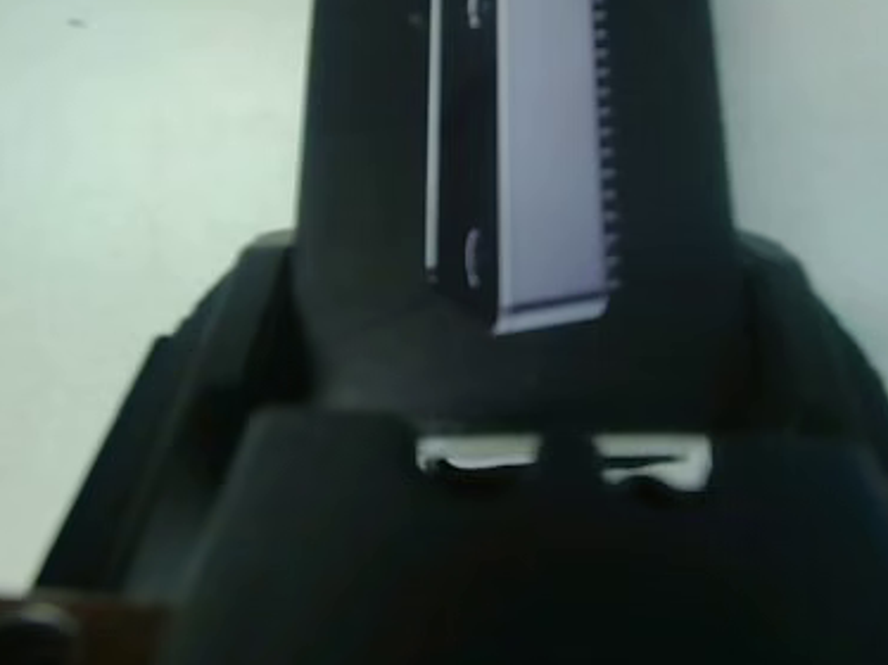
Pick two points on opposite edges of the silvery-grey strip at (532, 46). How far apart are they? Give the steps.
Actual span ≈ 1.4 cm
Endpoints: (498, 47), (595, 46)
Apparent span = √((595 − 498)² + (47 − 46)²) = 97 px
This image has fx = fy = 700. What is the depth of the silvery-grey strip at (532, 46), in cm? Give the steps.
Depth = focal length × actual span ÷ apparent span = 700 × 1.4 ÷ 97 = 10.1 cm
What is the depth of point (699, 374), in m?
0.089
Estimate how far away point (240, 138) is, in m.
0.147
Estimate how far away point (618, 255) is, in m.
0.093
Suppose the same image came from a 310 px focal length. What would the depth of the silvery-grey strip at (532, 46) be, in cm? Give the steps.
Depth = focal length × actual span ÷ apparent span = 310 × 1.4 ÷ 97 = 4.5 cm
